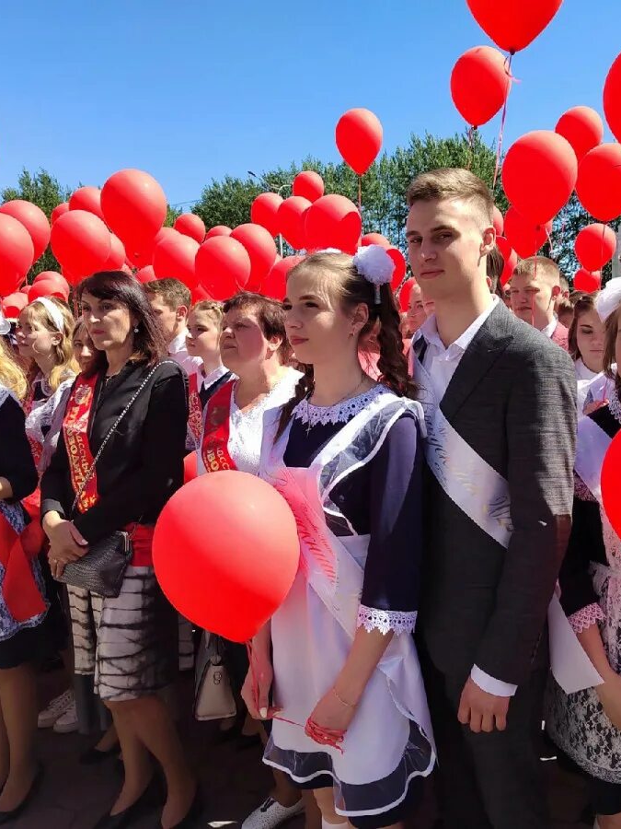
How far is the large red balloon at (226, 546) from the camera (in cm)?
132.3
